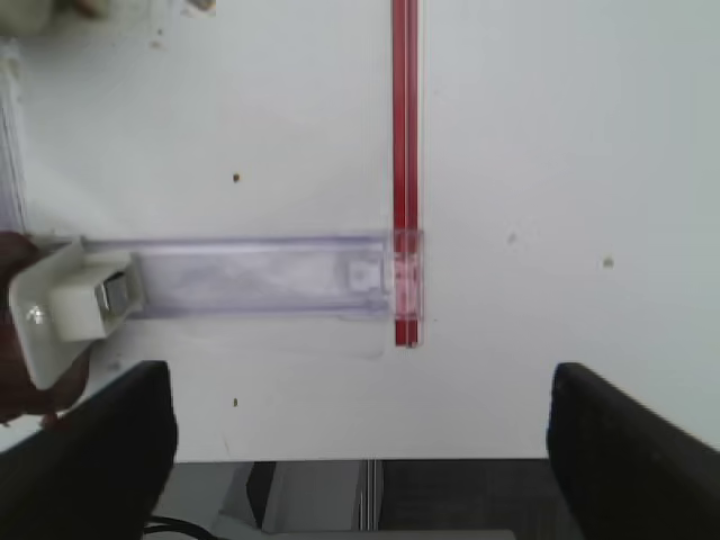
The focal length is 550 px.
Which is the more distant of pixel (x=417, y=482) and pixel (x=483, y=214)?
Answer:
pixel (x=417, y=482)
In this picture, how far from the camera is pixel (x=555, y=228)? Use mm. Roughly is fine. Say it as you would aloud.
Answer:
two hundred twenty-eight millimetres
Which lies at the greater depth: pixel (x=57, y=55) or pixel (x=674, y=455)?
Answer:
pixel (x=57, y=55)
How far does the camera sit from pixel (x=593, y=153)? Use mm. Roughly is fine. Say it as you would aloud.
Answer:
two hundred twenty-one millimetres
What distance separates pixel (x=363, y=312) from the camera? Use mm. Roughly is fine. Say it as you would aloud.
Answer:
two hundred thirty-seven millimetres
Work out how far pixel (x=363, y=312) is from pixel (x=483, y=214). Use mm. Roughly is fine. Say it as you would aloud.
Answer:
sixty-five millimetres
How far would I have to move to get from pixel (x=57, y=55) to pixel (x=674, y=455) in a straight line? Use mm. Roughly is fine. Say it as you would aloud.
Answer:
two hundred thirty-four millimetres
